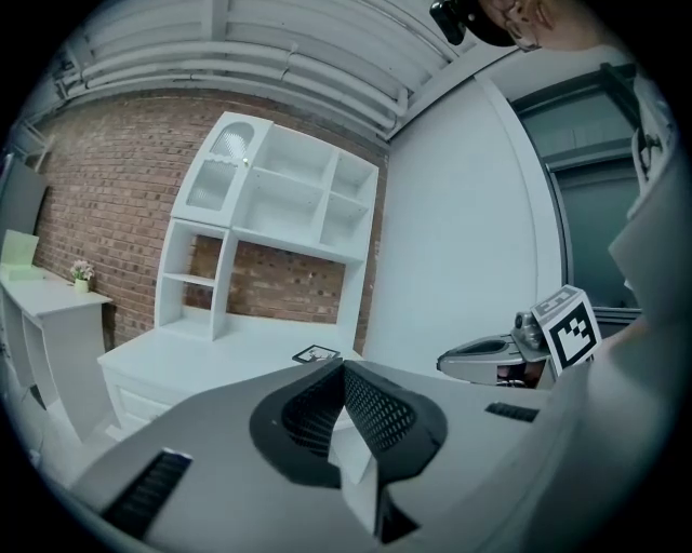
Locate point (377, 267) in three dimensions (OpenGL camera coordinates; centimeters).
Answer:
(27.3, 6.8, -133.7)

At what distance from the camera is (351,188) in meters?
1.129

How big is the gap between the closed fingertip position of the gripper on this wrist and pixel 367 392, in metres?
0.039

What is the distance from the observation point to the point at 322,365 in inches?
3.81

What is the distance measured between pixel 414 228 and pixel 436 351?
793mm

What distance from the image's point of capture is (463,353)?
0.177 metres

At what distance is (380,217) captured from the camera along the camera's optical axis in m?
1.369

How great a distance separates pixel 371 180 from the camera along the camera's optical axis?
975mm

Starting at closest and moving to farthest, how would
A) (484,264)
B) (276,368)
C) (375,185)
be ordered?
(276,368), (484,264), (375,185)

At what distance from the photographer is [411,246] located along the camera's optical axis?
105.9 cm

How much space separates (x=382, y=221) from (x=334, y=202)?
0.599m

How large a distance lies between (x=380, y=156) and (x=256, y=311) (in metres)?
1.730

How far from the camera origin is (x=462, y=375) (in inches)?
5.96

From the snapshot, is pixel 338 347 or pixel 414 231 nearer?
pixel 338 347

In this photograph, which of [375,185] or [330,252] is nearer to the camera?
[330,252]

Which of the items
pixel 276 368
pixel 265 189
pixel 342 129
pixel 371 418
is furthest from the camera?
pixel 342 129

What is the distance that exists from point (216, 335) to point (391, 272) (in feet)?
3.751

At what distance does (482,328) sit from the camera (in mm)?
592

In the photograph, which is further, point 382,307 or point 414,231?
point 382,307

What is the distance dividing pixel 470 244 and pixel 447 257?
5.82 inches

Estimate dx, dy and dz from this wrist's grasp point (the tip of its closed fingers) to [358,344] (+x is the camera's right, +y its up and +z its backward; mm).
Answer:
(102, -509, -1165)

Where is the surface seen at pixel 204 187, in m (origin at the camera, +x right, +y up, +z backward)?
(-0.639, 0.403, -0.555)

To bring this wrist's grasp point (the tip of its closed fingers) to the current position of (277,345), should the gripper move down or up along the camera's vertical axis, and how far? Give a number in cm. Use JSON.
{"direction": "down", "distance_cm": 29.3}

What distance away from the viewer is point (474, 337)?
2.025 ft

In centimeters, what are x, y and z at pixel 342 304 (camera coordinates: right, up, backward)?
(-1.9, -19.1, -107.8)

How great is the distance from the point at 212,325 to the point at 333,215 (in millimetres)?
938

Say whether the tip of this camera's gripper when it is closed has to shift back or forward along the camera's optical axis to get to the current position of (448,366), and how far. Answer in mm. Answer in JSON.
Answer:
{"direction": "forward", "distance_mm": 57}
